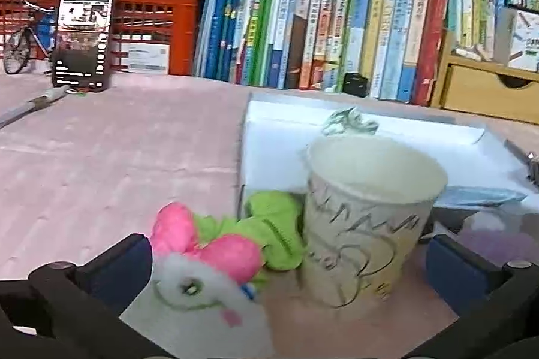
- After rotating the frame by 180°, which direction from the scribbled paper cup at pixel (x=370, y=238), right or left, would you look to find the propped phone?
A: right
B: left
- A: right
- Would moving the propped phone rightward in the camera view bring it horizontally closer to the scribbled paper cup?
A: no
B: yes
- B: yes
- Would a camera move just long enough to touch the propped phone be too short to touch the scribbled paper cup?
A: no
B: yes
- A: no
